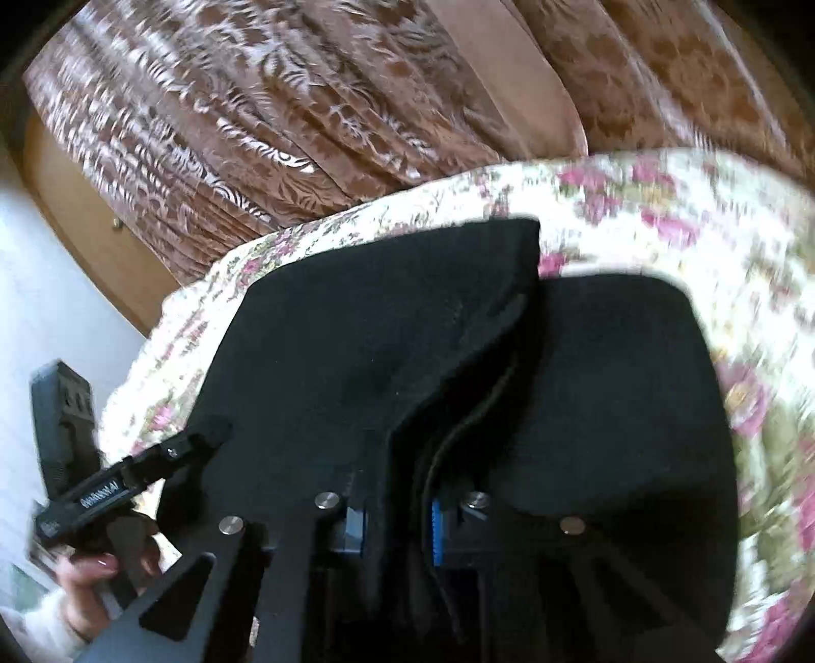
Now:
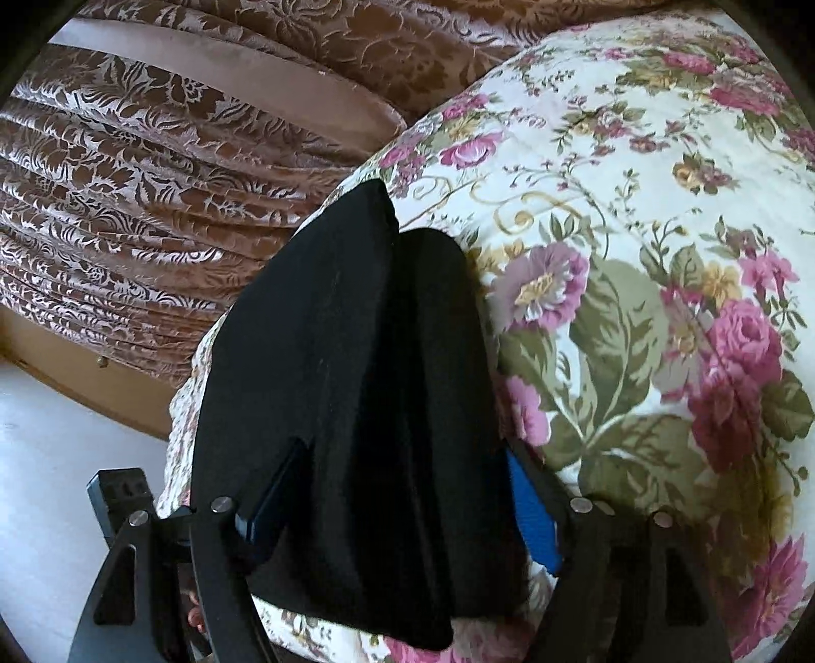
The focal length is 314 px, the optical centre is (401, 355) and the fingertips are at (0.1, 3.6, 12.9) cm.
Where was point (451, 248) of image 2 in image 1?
[687, 309]
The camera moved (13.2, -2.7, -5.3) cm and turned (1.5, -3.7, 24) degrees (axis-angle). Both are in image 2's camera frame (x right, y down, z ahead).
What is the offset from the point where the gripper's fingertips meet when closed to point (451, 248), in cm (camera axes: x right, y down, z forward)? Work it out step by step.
Same point in image 1: (687, 309)
Lens distortion: too large to triangulate
Depth by eye: about 16.3 cm
Right of the camera: about 2.7 cm
Down from the camera: about -5.8 cm
From the fingertips = (right, down, depth) - fingertips = (2.7, -5.8, 16.3) - (0.1, 3.6, 12.9) = (2.6, -9.4, 3.4) cm
Is that point where the fingertips would close? no
